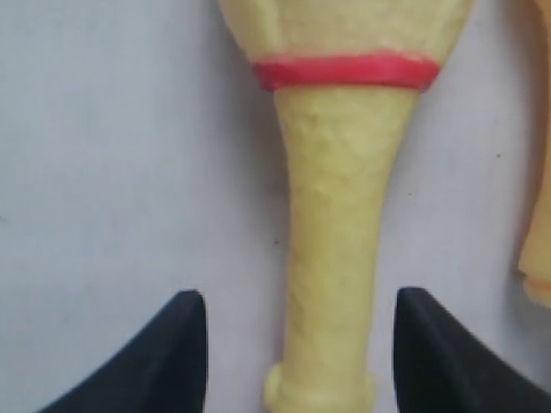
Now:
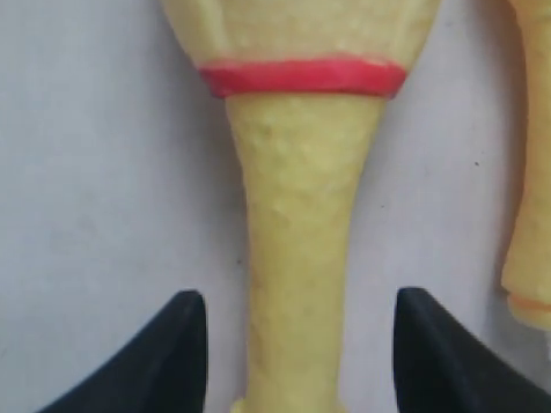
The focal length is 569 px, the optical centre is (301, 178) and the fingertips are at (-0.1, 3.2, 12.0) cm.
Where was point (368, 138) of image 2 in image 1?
[402, 127]
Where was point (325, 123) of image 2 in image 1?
[366, 112]
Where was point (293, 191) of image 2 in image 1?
[334, 174]
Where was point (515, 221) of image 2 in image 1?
[534, 209]
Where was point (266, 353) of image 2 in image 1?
[305, 318]
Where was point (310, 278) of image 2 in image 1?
[347, 252]
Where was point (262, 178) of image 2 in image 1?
[306, 162]
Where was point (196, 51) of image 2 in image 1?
[251, 47]
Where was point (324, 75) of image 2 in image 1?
[368, 69]
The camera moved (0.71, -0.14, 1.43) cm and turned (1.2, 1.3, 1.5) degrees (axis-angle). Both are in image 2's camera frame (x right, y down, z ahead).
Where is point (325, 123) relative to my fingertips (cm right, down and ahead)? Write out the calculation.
Match in image 1: (366, 112)
Lens distortion: small
With the camera's turn undone = (366, 112) rotated by (-1.2, -1.3, -1.5) degrees = (351, 123)
Parallax in x = 351 - 325 = 26 px
Pixels from centre = 351 - 301 = 50 px
Depth = (focal length × move right - pixels from centre × move ahead) / parallax = (569 × 0.71 - 50 × 1.43) / 26 = (403.99 - 71.5) / 26 = 332.49 / 26 = 12.8 cm
Right of the camera = (x - centre x) × depth / focal length = (325 - 301) × 12.8 / 569 = 0.5 cm
Down from the camera = (y - centre y) × depth / focal length = (123 - 178) × 12.8 / 569 = -1.2 cm
Offset = (right, down, depth) - fingertips = (0.5, -1.2, 12.8) - (-0.1, 3.2, 12.0) = (0.6, -4.4, 0.8) cm
Would closing now pinch that exact spot? no
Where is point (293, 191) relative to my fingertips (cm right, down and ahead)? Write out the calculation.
Match in image 1: (334, 174)
Lens distortion: small
With the camera's turn undone = (334, 174) rotated by (-1.2, -1.3, -1.5) degrees = (321, 185)
Parallax in x = 321 - 293 = 28 px
Pixels from centre = 321 - 301 = 20 px
Depth = (focal length × move right - pixels from centre × move ahead) / parallax = (569 × 0.71 - 20 × 1.43) / 28 = (403.99 - 28.6) / 28 = 375.39 / 28 = 13.4 cm
Right of the camera = (x - centre x) × depth / focal length = (293 - 301) × 13.4 / 569 = -0.2 cm
Down from the camera = (y - centre y) × depth / focal length = (191 - 178) × 13.4 / 569 = 0.3 cm
Offset = (right, down, depth) - fingertips = (-0.2, 0.3, 13.4) - (-0.1, 3.2, 12.0) = (-0.1, -2.9, 1.4) cm
Would closing now pinch that exact spot? no
